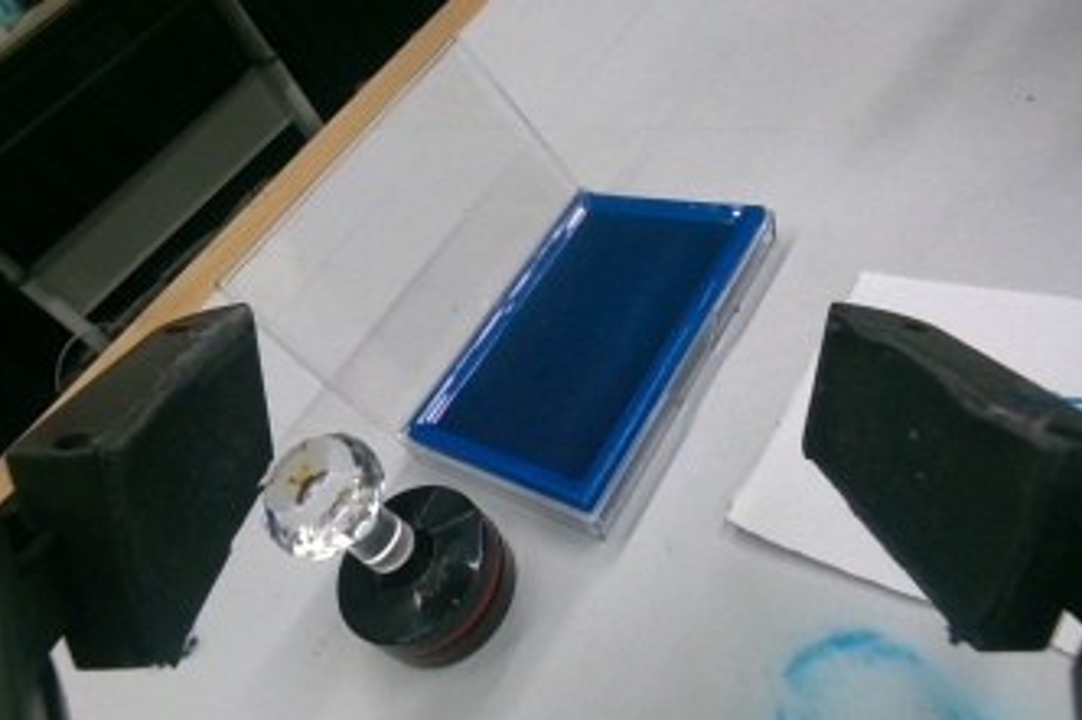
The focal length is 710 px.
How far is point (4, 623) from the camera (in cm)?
5.3
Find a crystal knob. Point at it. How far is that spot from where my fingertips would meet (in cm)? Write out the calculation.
Where the fingertips would meet: at (534, 361), depth ≈ 10.8 cm
Crystal knob: at (327, 513), depth ≈ 17.6 cm
Forward = object depth - fingertip depth = 17.6 - 10.8 = 6.8 cm
Right of the fingertips ≈ -4.8 cm
Down from the fingertips ≈ 3.5 cm
Distance = √(forward² + right² + down²) = √(6.8² + (-4.8)² + 3.5²) = 9.0 cm
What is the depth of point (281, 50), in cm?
201.6
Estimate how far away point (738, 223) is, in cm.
25.9
